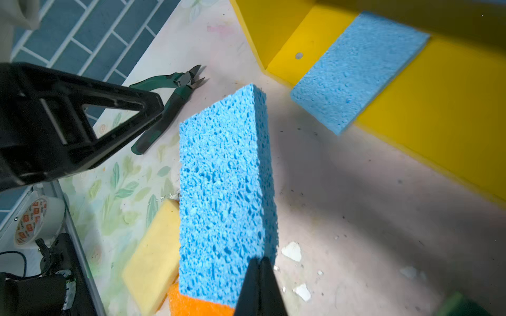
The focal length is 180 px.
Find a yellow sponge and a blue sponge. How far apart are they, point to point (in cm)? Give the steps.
Yellow sponge: at (150, 272), depth: about 22.3 cm
Blue sponge: at (378, 45), depth: about 18.6 cm
Offset in the image plane: about 35.8 cm
Depth offset = 22.3 - 18.6 = 3.7 cm
Straight-line distance = sqrt(offset in the image plane^2 + depth offset^2) = sqrt(35.8^2 + 3.7^2) = 36.0 cm
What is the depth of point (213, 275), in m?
0.103
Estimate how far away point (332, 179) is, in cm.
19.4
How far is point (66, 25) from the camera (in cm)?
34.4
